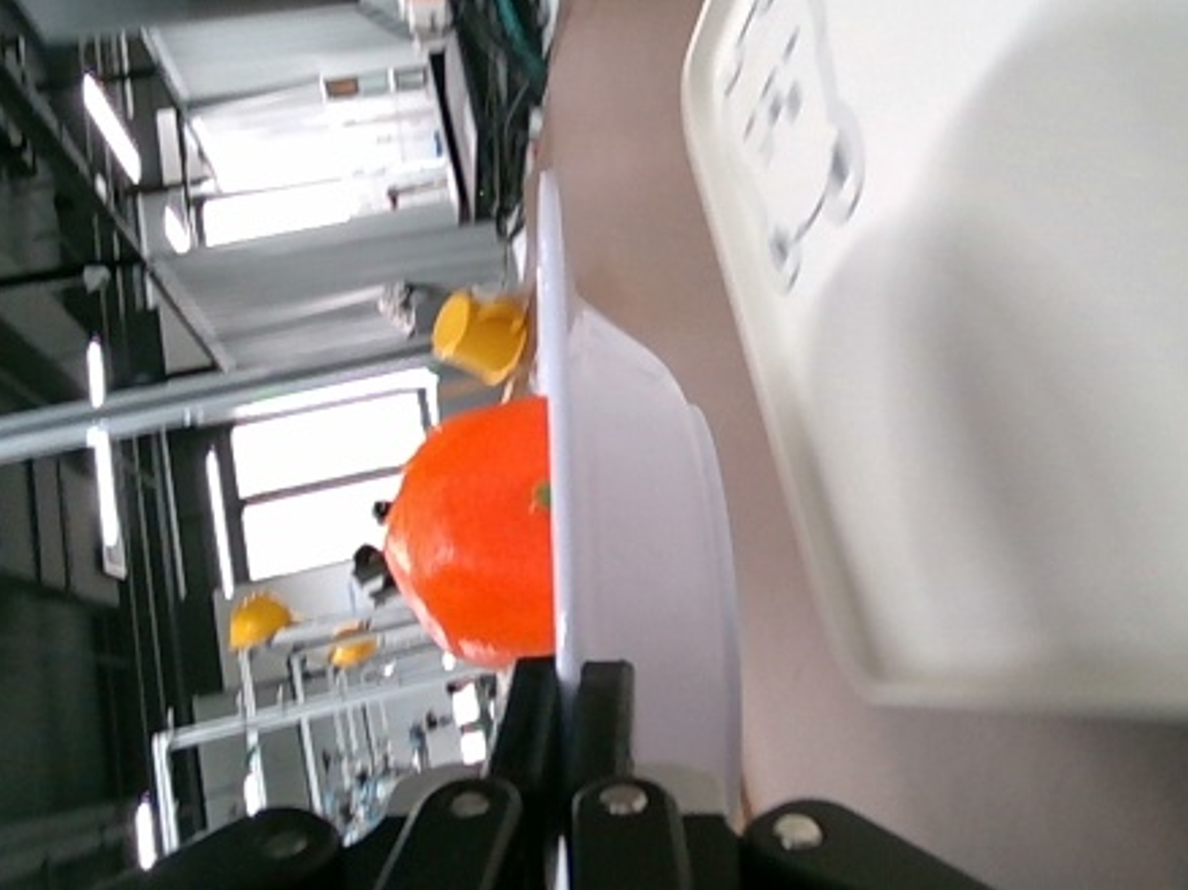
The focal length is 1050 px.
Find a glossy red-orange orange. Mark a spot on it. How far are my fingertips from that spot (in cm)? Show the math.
Where the fingertips would meet: pixel (574, 712), depth ≈ 16.4 cm
Glossy red-orange orange: pixel (470, 514), depth ≈ 23.9 cm
Ahead = object depth - fingertip depth = 23.9 - 16.4 = 7.5 cm
Right of the fingertips ≈ -2.9 cm
Down from the fingertips ≈ -1.8 cm
Total distance = √(ahead² + right² + down²) = √(7.5² + (-2.9)² + (-1.8)²) = 8.2 cm
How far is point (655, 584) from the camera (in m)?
0.19
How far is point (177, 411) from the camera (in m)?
1.29
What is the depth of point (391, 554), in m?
0.26
